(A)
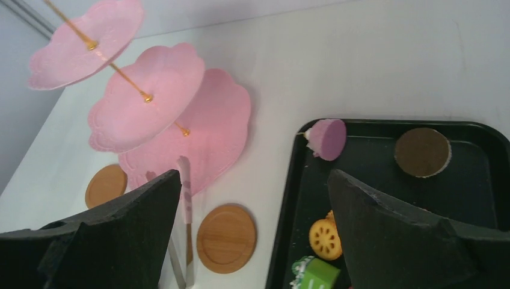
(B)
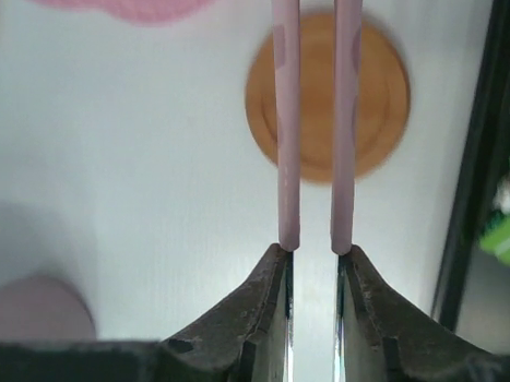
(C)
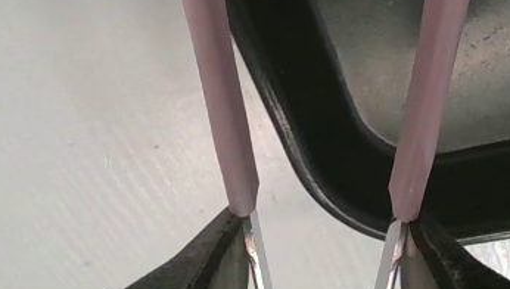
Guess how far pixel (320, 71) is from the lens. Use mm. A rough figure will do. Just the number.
179
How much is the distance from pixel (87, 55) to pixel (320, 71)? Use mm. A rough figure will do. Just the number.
73
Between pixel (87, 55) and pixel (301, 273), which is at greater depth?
pixel (301, 273)
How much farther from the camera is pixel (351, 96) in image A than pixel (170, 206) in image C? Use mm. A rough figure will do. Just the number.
166
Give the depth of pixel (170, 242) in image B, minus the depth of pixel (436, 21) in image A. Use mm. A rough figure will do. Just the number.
-96
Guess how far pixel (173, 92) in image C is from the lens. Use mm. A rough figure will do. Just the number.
202
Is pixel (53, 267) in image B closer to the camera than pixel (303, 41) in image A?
yes
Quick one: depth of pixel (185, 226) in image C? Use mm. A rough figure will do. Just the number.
235
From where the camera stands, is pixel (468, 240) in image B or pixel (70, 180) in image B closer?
pixel (468, 240) in image B
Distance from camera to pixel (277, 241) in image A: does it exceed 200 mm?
yes
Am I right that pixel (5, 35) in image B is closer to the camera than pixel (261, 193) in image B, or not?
no
